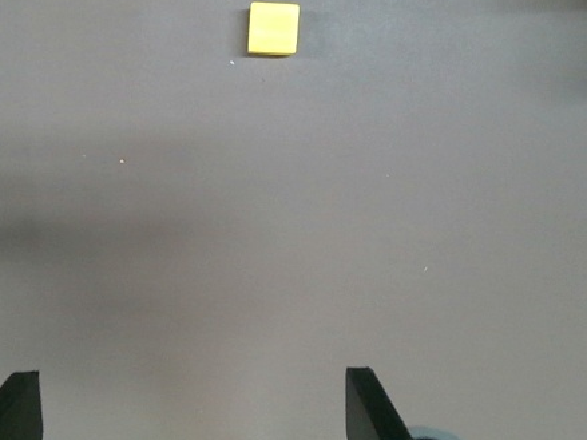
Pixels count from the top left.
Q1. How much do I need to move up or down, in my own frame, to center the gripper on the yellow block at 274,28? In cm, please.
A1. 18.2 cm up

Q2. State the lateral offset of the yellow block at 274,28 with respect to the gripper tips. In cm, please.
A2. 6.2 cm to the right

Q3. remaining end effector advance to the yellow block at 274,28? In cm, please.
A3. Roughly 38.9 cm

